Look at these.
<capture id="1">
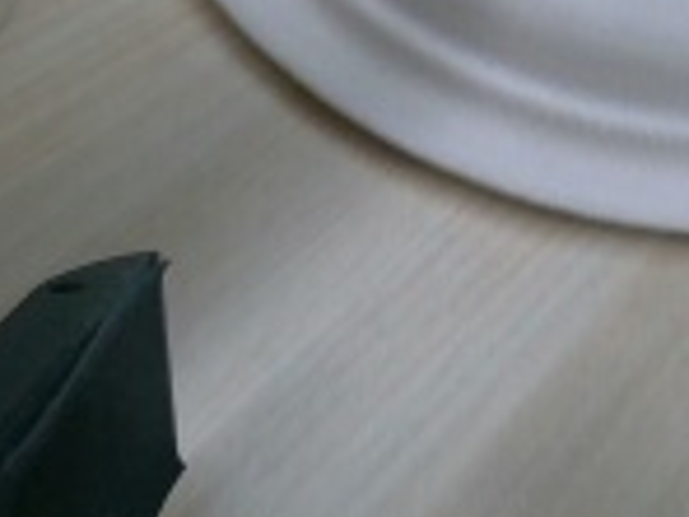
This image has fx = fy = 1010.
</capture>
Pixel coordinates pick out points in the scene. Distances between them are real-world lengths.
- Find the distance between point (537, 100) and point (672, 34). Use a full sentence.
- The 3D distance between point (537, 100) and point (672, 34) comes to 2.4cm.
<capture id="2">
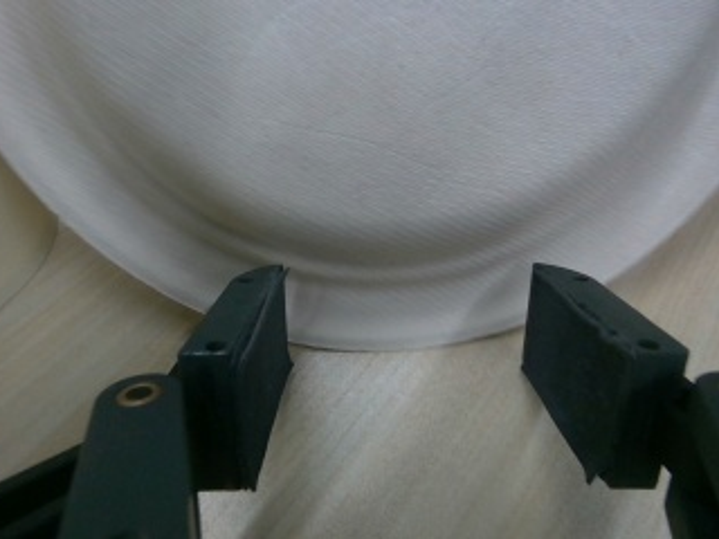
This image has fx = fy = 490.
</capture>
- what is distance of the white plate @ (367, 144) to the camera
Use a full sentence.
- As far as I can tell, the white plate @ (367, 144) is 9.2cm from the camera.
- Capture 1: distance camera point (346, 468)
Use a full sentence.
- Relative to the camera, point (346, 468) sits at a depth of 12.9cm.
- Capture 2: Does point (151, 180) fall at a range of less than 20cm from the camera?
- Yes.
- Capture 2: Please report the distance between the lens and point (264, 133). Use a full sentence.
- As far as I can tell, point (264, 133) is 10.4cm from the camera.
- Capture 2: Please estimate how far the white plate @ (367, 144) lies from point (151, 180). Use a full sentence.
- The distance of the white plate @ (367, 144) from point (151, 180) is about 4.2cm.
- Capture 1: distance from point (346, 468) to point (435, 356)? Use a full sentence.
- The actual distance between point (346, 468) and point (435, 356) is close to 2.0cm.
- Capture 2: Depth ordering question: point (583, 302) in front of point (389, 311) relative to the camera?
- Yes.
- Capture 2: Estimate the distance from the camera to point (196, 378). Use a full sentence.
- As far as I can tell, point (196, 378) is 6.7cm from the camera.
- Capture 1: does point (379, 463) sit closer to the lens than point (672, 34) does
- Yes.
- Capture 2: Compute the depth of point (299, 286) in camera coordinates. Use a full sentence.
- Seen from the camera, point (299, 286) lies at a depth of 10.1cm.
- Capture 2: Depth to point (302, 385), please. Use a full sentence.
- The camera is separated from point (302, 385) by 10.9cm.
